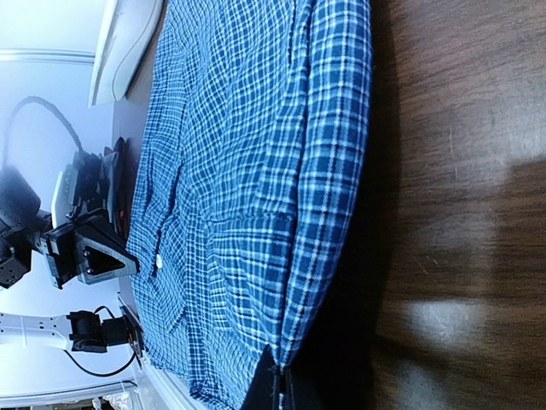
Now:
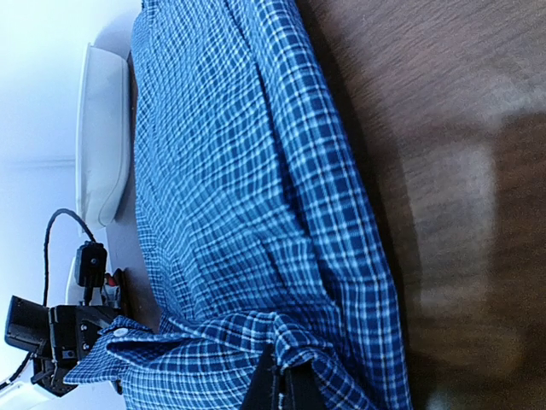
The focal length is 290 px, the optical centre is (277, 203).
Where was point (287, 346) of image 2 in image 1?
moved
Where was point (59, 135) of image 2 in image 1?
[83, 27]
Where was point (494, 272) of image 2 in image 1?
on the gripper
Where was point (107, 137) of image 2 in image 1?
out of view
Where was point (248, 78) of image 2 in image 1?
out of view
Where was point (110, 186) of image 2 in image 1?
[135, 36]
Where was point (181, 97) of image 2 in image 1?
out of view
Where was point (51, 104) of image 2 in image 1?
out of view
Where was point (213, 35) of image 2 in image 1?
out of view
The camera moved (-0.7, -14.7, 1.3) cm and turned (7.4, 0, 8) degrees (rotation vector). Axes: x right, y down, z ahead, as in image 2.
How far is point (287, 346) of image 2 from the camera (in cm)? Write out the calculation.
Same point in image 1: it moved, so can't triangulate
Depth by eye: about 8.1 cm
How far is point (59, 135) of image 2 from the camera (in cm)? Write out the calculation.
Same point in image 1: (83, 27)
Lens distortion: too large to triangulate
Depth by eye: about 61.3 cm
